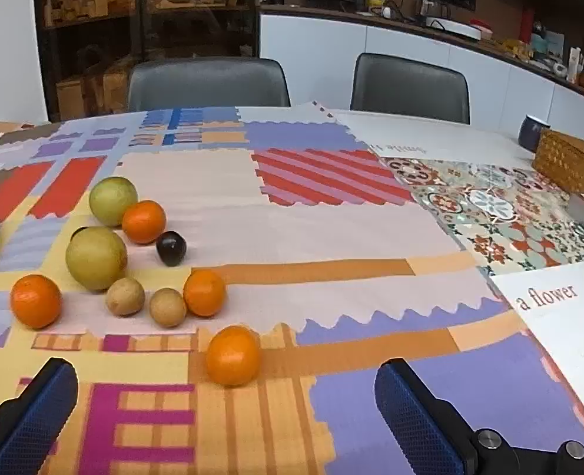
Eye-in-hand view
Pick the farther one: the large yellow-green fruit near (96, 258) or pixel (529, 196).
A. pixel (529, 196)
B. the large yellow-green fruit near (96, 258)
A. pixel (529, 196)
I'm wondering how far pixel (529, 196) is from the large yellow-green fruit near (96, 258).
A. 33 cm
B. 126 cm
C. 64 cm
C. 64 cm
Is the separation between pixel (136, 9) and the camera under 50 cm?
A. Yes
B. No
B. No
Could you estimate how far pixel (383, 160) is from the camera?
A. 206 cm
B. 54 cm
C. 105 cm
B. 54 cm
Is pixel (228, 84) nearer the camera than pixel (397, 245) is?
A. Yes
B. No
B. No
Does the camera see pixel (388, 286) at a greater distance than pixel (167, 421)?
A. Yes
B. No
A. Yes
